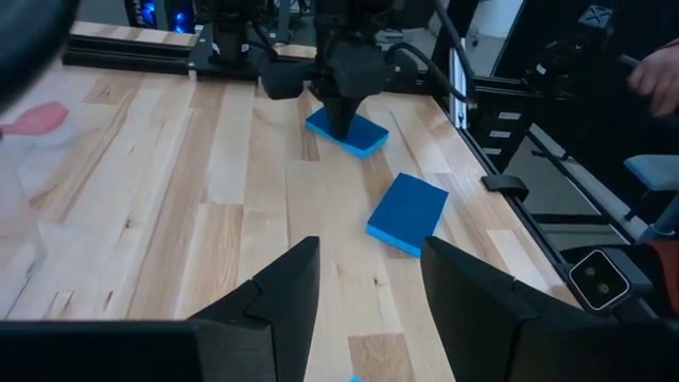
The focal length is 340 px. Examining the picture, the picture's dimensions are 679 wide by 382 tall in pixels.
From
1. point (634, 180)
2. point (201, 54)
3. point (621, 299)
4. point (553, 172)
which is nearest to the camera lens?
point (621, 299)

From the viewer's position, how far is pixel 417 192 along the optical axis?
15.44 inches

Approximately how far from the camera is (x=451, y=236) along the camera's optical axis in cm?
36.7

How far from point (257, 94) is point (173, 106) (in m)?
0.123

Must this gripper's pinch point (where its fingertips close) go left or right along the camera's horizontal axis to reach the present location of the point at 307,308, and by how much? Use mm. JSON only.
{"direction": "left", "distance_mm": 18}

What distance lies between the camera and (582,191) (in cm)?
201.5

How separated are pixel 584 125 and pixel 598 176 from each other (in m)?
0.325

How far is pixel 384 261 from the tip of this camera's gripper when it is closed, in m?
0.224

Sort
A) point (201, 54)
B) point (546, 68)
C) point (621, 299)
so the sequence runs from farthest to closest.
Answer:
point (546, 68) → point (201, 54) → point (621, 299)

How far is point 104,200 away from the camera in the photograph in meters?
0.331

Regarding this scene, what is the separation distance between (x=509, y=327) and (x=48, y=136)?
0.453m

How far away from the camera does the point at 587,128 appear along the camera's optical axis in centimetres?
207.1

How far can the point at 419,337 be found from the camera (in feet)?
0.901

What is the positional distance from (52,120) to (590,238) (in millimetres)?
2086

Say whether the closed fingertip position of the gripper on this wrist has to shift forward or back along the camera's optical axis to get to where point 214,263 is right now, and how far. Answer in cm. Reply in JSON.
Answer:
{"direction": "forward", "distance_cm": 18.7}

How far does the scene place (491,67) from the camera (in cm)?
303.1

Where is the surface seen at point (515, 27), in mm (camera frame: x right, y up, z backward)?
(1247, 1203, -2449)

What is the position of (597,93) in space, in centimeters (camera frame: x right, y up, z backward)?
(149.9, 58.8, -198.9)

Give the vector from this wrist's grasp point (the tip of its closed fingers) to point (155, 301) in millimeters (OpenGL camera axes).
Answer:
(-154, -64, -153)

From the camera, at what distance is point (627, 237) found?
1742 millimetres

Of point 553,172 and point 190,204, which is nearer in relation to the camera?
point 190,204

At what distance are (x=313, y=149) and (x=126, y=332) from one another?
0.421m

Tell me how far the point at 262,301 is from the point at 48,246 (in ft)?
1.049

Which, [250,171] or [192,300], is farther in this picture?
[250,171]

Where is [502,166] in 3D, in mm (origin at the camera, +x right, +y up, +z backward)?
(351, 62, -748)

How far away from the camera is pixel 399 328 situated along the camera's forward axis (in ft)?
0.913

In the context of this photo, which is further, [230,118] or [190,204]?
[230,118]
